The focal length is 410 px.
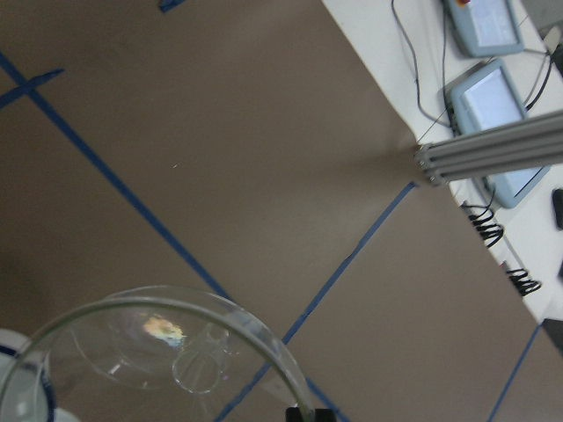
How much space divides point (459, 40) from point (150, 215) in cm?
77.0

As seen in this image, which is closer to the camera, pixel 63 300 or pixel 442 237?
pixel 63 300

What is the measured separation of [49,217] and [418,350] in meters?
0.531

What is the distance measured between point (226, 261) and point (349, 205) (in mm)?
200

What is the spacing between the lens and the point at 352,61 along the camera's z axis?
1.977 ft

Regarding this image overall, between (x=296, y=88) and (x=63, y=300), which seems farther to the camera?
(x=296, y=88)

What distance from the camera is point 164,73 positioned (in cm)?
46.8

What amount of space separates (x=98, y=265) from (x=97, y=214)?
0.053m

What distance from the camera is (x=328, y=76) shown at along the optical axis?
580mm

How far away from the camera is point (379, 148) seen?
2.018ft

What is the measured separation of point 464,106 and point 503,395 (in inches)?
21.73

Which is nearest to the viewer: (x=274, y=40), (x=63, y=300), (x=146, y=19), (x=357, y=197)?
(x=63, y=300)

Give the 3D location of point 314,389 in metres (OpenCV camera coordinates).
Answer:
(0.043, 0.230, 0.533)

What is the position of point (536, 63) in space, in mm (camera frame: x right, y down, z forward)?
(649, -380, 1036)

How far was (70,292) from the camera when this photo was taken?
1.332 ft

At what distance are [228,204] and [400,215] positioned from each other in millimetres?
280

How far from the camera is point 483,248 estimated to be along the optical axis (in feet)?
2.326

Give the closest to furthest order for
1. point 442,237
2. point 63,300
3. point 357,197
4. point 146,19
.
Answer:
1. point 63,300
2. point 146,19
3. point 357,197
4. point 442,237

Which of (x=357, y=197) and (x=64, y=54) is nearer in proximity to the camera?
(x=64, y=54)

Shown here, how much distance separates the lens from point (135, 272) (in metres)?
0.436

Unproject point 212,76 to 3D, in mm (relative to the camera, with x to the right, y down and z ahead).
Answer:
(-84, -166, 495)

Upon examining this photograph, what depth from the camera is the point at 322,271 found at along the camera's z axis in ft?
1.806

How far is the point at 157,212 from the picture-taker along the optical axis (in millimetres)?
452
